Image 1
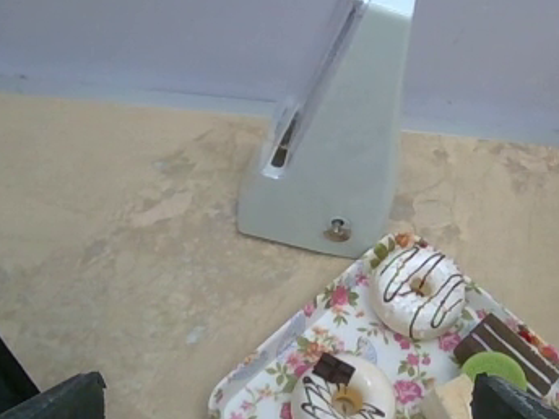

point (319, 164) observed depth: 0.416 m
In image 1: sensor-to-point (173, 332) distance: 0.433 m
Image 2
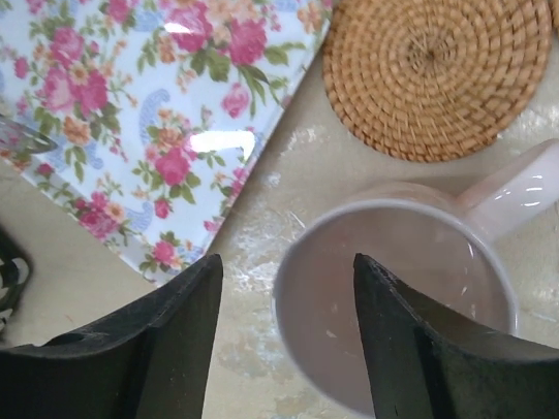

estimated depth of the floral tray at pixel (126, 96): 0.273 m
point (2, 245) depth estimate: 0.333 m
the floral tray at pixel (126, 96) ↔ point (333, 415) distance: 0.251 m
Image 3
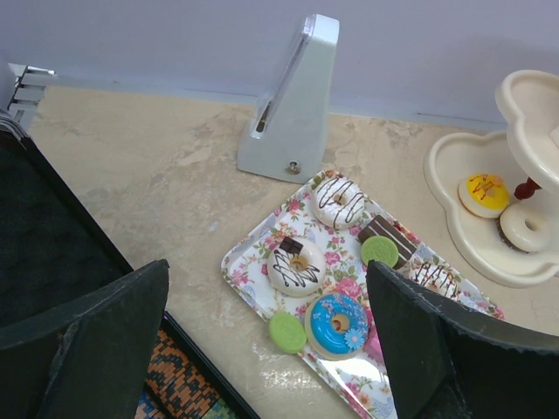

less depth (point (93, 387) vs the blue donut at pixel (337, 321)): point (93, 387)
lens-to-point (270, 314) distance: 0.377 m
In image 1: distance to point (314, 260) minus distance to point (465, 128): -0.102 m
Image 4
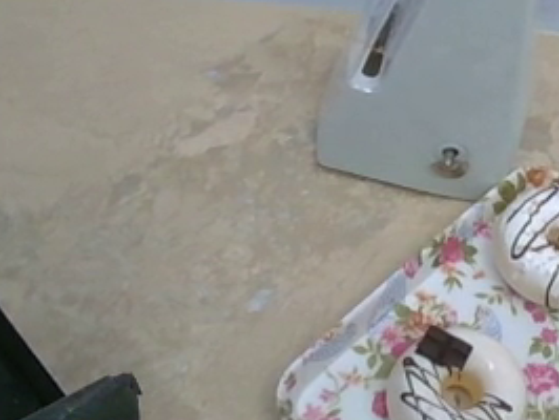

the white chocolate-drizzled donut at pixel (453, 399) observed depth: 0.368 m
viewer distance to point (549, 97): 0.502 m
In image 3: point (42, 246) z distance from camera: 0.245 m
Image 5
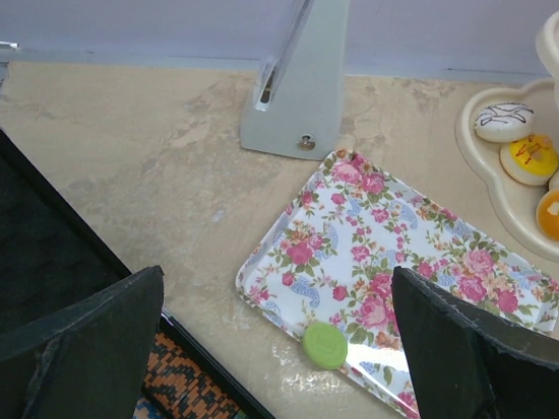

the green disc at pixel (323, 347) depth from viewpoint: 0.357 m
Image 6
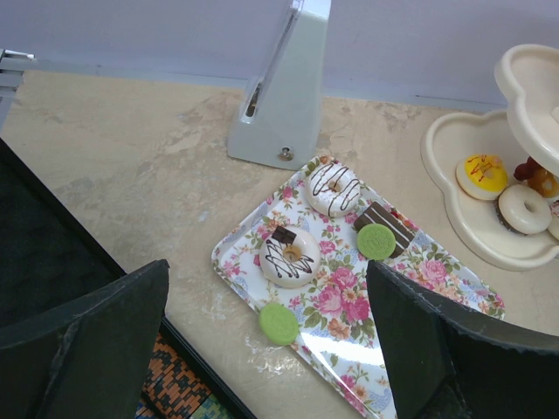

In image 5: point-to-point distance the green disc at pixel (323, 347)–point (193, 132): 0.279 m
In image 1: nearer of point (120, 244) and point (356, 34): point (356, 34)
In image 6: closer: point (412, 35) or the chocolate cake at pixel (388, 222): the chocolate cake at pixel (388, 222)
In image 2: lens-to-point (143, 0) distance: 0.256 m
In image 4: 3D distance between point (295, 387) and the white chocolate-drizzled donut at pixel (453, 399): 0.077 m
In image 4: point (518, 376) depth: 0.372 m
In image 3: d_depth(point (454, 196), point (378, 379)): 0.124 m
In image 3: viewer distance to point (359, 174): 0.493 m
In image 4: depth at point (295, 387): 0.396 m
